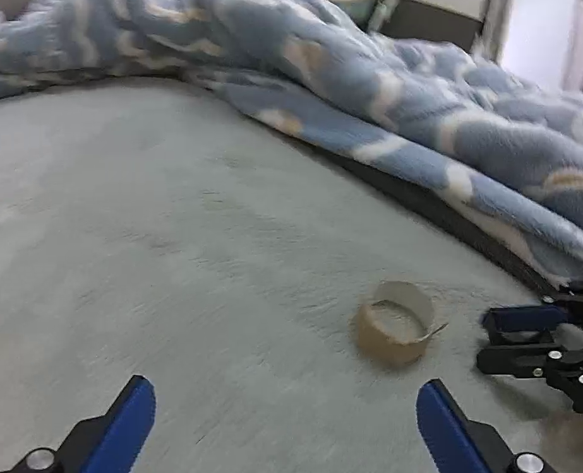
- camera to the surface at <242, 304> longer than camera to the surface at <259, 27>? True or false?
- false
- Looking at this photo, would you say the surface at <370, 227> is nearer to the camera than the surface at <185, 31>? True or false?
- true
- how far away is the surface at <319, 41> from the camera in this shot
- 0.373 m
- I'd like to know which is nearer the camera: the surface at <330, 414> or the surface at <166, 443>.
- the surface at <166, 443>
